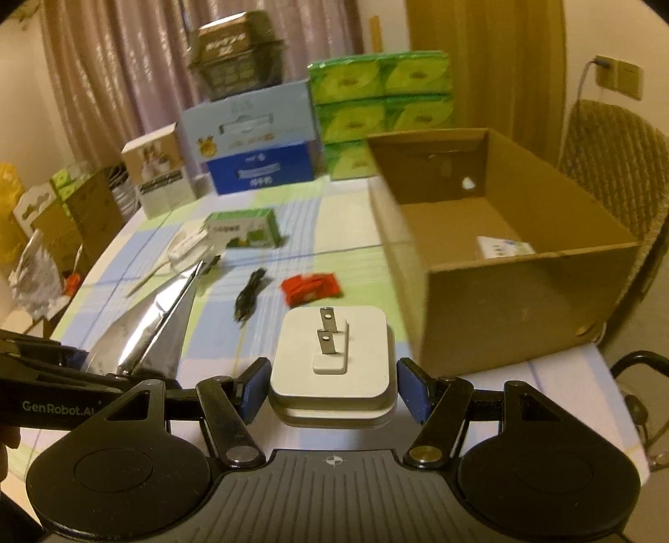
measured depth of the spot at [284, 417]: 12.5 centimeters
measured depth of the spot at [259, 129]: 56.4 centimeters
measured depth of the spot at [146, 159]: 56.0 centimeters
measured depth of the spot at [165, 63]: 112.5 centimeters
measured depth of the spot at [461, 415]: 7.0 centimeters
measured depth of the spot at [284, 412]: 12.5 centimeters
